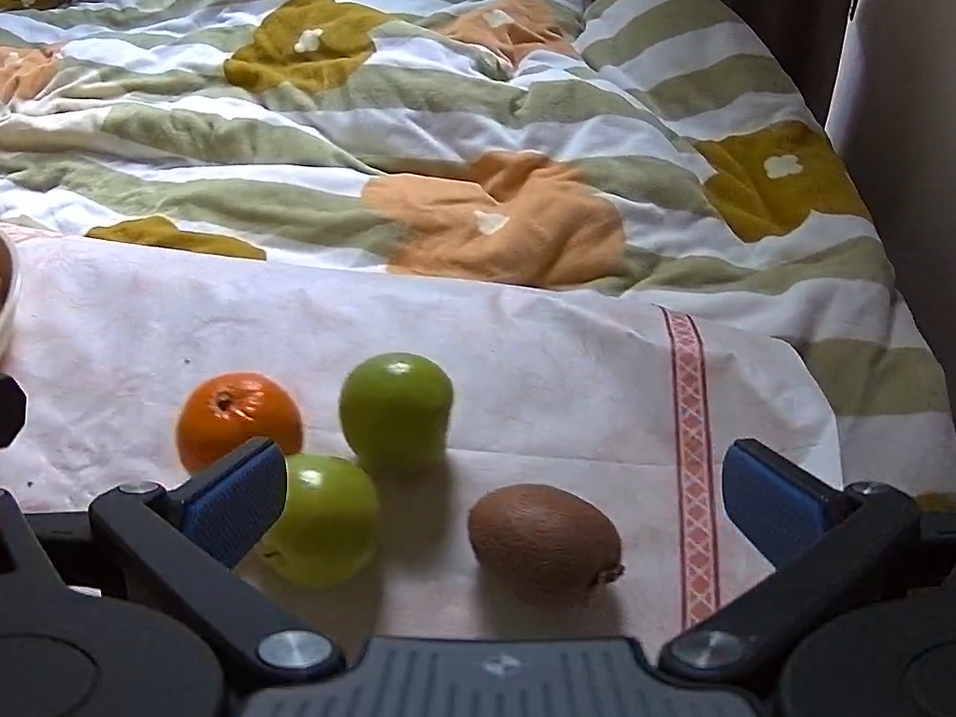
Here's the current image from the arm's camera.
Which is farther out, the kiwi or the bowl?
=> The bowl
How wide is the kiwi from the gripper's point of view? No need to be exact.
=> 6 cm
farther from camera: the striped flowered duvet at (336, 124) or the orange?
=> The striped flowered duvet
